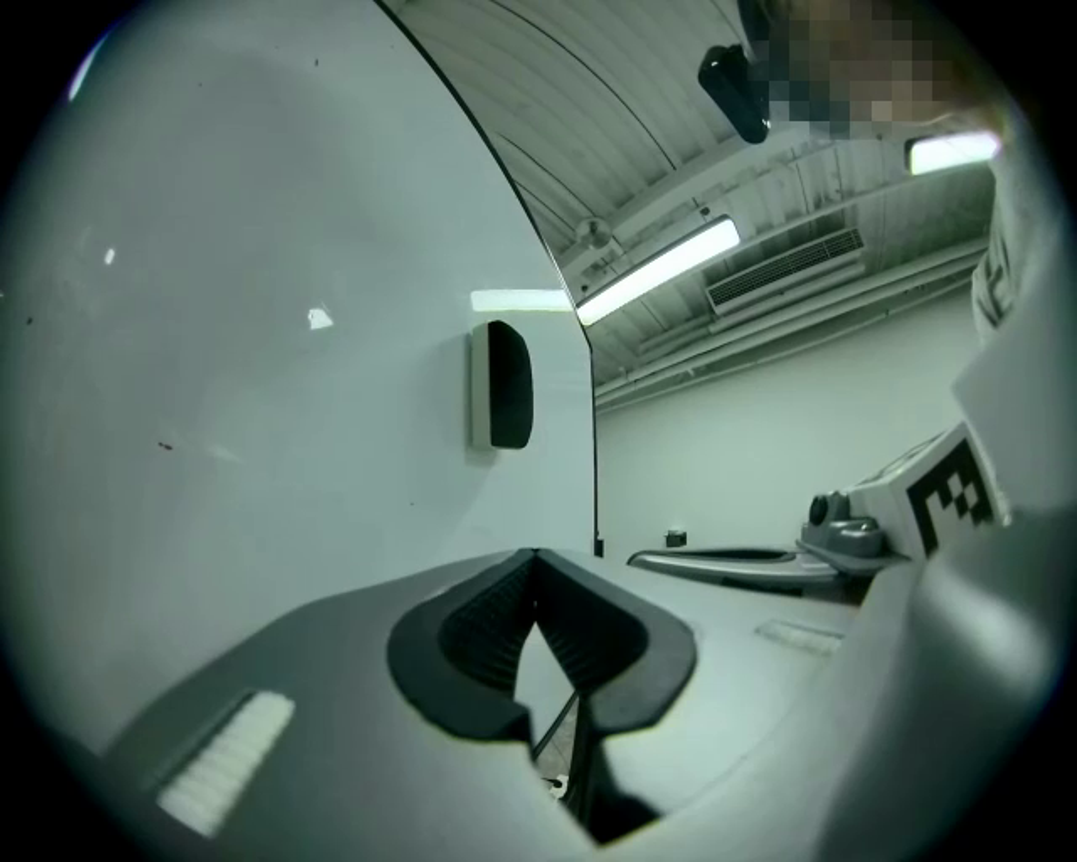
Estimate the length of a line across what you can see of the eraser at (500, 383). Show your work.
Real size ≈ 11.2 cm
Opposite edges: (500, 322), (500, 448)
Size in the image = 448 - 322 = 126 px
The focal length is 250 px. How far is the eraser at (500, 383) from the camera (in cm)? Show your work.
Distance from the camera = focal length × real size / size in the image = 250 × 11.2 / 126 = 22.2 cm
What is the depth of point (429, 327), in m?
0.166
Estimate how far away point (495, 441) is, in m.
0.209
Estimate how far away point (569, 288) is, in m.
1.613
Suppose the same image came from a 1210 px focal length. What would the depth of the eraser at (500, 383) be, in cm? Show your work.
Distance from the camera = focal length × real size / size in the image = 1210 × 11.2 / 126 = 107.6 cm
